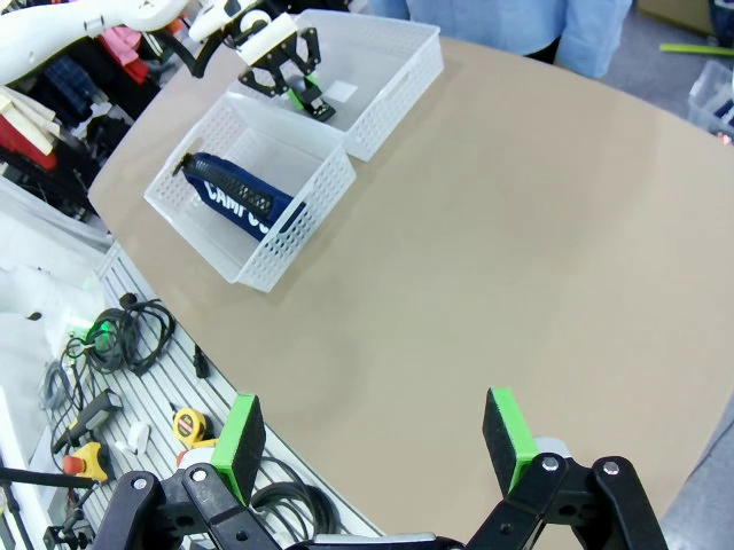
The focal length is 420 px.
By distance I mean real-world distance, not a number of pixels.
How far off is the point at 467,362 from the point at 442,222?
162 millimetres

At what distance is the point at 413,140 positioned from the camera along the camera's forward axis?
0.526m

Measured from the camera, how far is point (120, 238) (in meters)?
0.707

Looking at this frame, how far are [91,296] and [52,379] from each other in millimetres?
283

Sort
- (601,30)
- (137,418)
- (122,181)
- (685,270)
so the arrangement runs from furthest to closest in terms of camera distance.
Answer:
(122,181), (137,418), (601,30), (685,270)

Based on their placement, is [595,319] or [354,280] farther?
[354,280]

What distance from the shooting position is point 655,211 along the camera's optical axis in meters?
0.379

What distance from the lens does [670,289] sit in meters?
0.349

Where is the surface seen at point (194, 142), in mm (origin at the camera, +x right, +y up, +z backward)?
(-284, 230, -619)

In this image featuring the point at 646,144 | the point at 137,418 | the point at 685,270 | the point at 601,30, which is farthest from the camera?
the point at 137,418

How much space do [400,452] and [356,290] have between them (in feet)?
0.616

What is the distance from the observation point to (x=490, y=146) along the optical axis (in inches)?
18.95

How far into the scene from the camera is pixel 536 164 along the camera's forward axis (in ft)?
1.477

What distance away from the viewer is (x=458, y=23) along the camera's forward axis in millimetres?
574

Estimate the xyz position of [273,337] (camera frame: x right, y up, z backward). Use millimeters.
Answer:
(-115, -67, -500)

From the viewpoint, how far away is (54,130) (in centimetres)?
140.5

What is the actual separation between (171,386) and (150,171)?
16.86 inches

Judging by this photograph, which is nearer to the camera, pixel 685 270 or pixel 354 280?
pixel 685 270

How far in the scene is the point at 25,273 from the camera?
2.226 ft

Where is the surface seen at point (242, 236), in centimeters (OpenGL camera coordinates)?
(-17.7, 6.6, -57.3)

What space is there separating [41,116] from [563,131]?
1948 millimetres

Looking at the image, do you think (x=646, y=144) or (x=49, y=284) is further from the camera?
(x=49, y=284)

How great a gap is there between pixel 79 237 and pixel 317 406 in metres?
2.124
